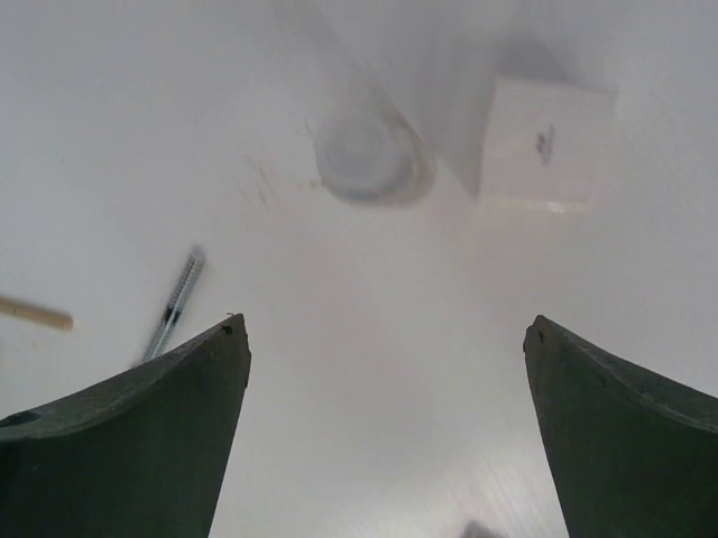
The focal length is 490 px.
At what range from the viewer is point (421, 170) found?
0.901ft

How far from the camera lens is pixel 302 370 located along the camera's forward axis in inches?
12.01

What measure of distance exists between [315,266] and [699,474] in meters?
0.246

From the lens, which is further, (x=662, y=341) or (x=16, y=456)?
(x=662, y=341)

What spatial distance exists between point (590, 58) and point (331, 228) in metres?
0.171

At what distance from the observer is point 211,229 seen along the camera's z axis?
0.309 meters

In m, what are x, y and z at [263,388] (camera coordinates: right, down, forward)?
(-0.061, 0.076, 0.313)

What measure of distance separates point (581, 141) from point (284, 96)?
17.1 centimetres

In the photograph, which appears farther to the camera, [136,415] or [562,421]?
[562,421]

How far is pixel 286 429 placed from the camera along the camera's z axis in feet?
1.024

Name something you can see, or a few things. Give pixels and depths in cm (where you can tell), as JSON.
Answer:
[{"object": "white box", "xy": [548, 140], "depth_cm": 21.2}, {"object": "clear bottle", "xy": [367, 156]}]

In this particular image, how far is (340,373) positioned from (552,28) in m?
0.231

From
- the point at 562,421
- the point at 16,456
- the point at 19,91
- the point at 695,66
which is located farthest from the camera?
the point at 19,91

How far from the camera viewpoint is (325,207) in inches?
11.46

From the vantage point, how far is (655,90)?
0.798 ft

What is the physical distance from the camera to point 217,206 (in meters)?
0.307

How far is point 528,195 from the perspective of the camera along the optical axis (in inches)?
8.54

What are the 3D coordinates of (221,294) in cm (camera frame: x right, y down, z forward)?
(-8.6, 1.6, 31.2)
